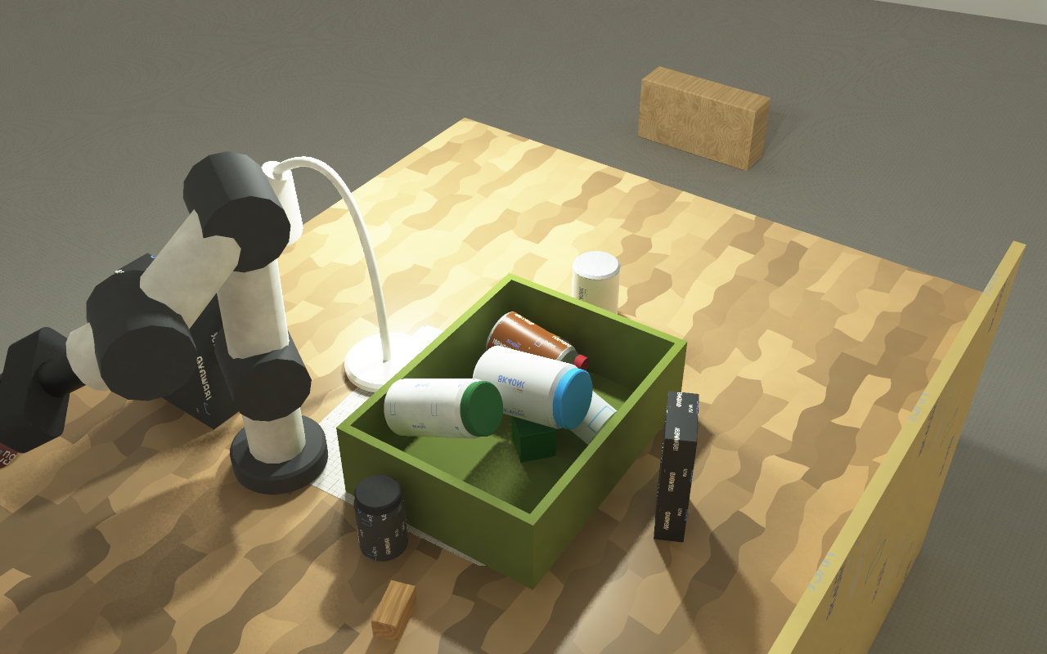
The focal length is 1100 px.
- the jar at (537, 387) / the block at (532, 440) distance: 12cm
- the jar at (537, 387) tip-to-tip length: 16cm
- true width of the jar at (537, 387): 8cm
